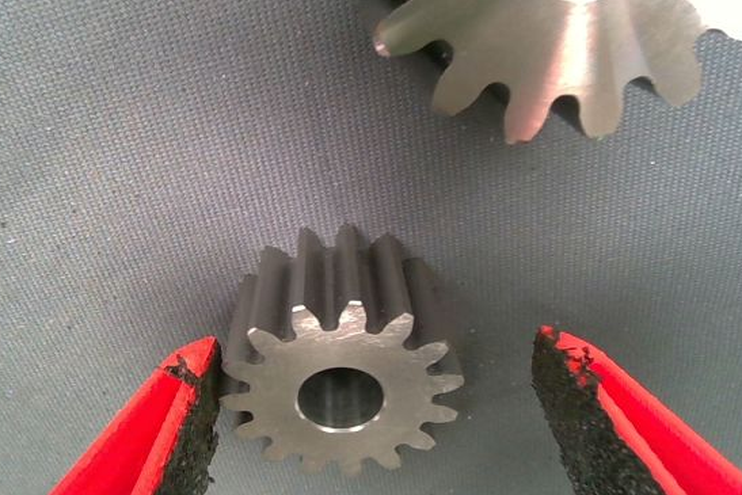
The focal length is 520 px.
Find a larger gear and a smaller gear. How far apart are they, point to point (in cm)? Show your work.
Larger gear: pixel (543, 11), depth ~ 5.8 cm
Smaller gear: pixel (345, 379), depth ~ 9.4 cm
Gap across the image ~ 5.7 cm
Depth gap = 9.4 - 5.8 = 3.6 cm
Total distance = sqrt(gap across the image**2 + depth gap**2) = sqrt(5.7**2 + 3.6**2) = 6.7 cm
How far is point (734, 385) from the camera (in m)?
0.124
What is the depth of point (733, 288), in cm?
11.2
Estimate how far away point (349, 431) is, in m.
0.090
